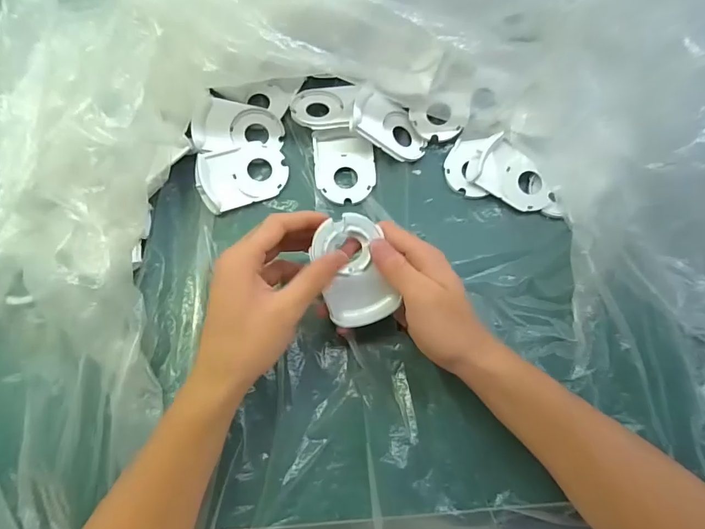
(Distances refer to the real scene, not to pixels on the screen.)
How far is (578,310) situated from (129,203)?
0.37 meters

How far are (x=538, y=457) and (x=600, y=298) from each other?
0.455 ft

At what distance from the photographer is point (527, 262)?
0.37 metres

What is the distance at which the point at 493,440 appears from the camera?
0.32 meters

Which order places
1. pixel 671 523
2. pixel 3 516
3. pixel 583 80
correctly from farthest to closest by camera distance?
pixel 583 80
pixel 3 516
pixel 671 523

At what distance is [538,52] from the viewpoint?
39.8cm

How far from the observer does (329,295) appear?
31.5 centimetres

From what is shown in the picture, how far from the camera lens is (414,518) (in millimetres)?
304

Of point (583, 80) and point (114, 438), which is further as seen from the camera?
point (583, 80)

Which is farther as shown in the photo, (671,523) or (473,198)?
(473,198)

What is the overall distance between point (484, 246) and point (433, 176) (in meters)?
0.09

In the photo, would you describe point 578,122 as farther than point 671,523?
Yes

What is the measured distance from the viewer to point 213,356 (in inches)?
10.19

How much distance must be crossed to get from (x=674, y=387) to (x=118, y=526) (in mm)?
416

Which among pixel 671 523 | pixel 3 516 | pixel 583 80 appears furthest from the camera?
pixel 583 80

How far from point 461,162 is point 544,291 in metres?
0.14

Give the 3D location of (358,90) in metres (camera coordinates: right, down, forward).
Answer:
(0.005, -0.159, 0.375)

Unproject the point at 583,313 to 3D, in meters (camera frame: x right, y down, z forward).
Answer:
(0.193, 0.041, 0.342)

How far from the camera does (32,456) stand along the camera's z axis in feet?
0.96

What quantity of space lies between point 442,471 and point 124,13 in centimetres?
41.1

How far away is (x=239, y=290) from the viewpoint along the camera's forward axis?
0.26m

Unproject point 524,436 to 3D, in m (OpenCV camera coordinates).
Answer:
(0.123, 0.123, 0.294)

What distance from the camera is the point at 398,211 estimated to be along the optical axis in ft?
1.26
